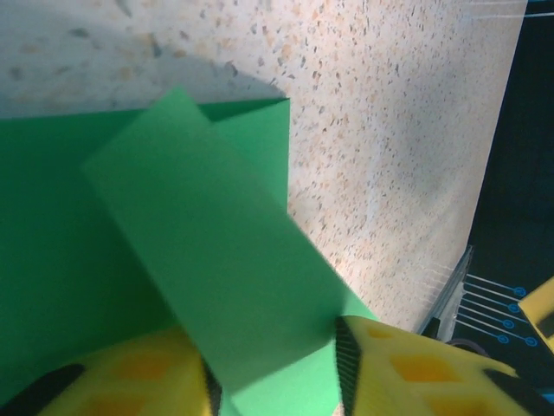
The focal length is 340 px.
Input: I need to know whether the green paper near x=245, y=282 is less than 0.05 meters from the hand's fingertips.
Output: Yes.
